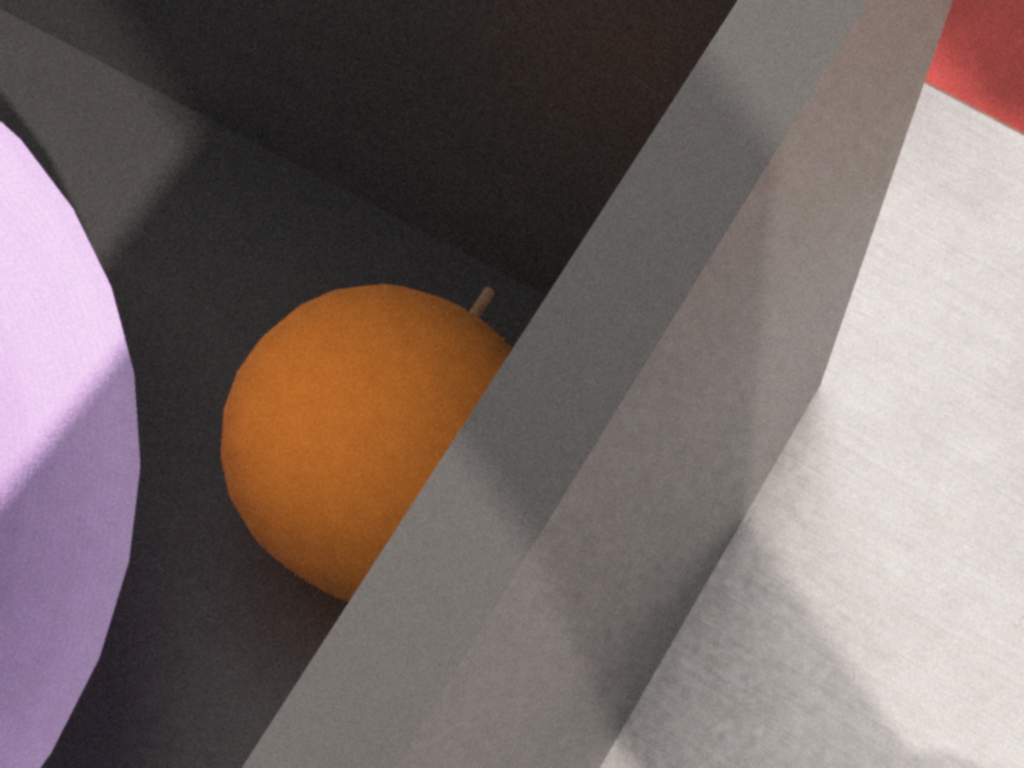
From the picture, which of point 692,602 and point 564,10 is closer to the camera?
point 564,10

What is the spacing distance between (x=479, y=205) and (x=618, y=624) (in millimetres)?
146

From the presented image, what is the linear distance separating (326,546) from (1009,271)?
0.181 m

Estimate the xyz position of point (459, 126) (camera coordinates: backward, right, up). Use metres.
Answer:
(-0.429, -0.011, 0.053)

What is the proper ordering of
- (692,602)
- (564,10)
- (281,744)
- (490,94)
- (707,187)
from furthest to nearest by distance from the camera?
(692,602)
(490,94)
(564,10)
(707,187)
(281,744)

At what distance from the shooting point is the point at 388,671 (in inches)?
8.53

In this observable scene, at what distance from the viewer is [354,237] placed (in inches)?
18.98

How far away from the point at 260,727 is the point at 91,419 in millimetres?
81

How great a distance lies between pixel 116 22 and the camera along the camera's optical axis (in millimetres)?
477

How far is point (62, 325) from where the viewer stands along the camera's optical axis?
0.402 meters

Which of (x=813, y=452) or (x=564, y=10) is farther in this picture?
(x=813, y=452)

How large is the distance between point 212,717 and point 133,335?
9.1cm

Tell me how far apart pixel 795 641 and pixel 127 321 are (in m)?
0.165

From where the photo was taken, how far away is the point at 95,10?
1.568 feet

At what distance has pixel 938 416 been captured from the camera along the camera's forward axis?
468 millimetres

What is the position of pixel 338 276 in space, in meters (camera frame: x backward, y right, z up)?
(-0.478, -0.040, 0.025)

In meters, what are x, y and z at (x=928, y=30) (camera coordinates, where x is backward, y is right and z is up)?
(-0.323, 0.064, 0.055)

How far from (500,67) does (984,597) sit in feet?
0.516

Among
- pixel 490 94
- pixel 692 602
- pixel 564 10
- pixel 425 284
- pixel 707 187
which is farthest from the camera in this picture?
pixel 425 284

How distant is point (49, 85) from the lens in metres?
0.498

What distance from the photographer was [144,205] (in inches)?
19.11

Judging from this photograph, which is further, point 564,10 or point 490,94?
point 490,94

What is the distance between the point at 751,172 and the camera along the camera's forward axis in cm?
24.1
